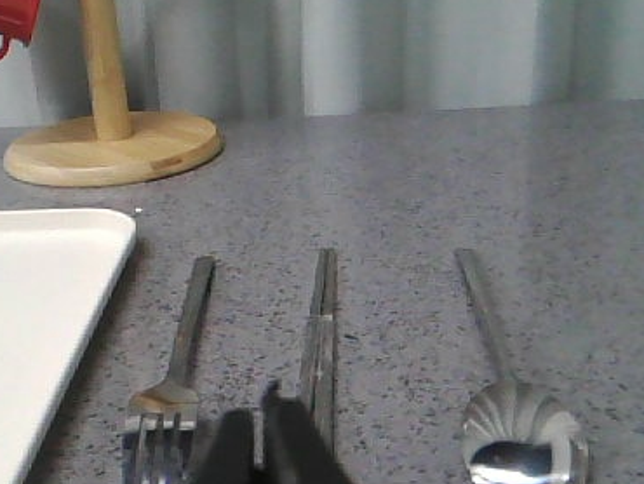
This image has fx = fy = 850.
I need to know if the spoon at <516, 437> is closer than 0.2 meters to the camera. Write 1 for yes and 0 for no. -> 0
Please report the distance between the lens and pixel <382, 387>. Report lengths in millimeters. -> Around 314 millimeters.
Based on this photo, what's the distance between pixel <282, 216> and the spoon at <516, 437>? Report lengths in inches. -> My estimate is 8.9 inches.
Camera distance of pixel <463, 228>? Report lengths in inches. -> 17.6 inches from the camera.
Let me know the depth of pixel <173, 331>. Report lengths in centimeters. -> That's 35.5 centimeters.
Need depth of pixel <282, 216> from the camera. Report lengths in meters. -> Estimated at 0.471 meters.
